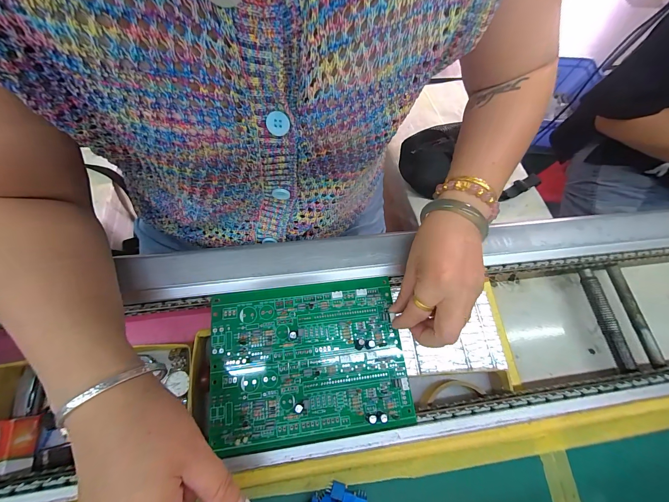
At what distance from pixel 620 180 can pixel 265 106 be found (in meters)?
0.812

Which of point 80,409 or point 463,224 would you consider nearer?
point 80,409

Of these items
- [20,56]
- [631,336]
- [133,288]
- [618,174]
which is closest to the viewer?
[20,56]

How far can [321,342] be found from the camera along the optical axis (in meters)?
0.273

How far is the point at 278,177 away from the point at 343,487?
0.256 metres

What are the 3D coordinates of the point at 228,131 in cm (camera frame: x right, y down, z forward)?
(-7.3, -8.3, 19.6)

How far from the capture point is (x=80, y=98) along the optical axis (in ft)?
0.598

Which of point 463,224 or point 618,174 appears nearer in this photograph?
point 463,224

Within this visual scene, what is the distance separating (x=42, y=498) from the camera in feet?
0.706

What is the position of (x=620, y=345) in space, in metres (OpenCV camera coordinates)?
(0.365, 0.121, 0.362)

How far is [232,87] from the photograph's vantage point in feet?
0.605

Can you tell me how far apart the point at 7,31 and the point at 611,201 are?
934 millimetres

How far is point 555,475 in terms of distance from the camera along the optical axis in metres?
0.237

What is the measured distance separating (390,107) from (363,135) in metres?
0.030

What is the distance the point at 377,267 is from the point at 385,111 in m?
0.149

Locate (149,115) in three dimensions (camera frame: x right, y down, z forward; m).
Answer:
(-0.117, -0.086, 0.180)

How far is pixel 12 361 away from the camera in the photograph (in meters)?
0.306

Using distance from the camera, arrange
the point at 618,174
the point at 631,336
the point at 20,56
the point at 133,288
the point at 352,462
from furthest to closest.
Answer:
the point at 618,174
the point at 631,336
the point at 133,288
the point at 352,462
the point at 20,56

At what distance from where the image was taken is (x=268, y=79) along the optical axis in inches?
7.49

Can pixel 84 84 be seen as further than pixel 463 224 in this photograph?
No

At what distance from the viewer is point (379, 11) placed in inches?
6.92

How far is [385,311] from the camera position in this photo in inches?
11.29

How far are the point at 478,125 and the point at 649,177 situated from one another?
60.4 centimetres
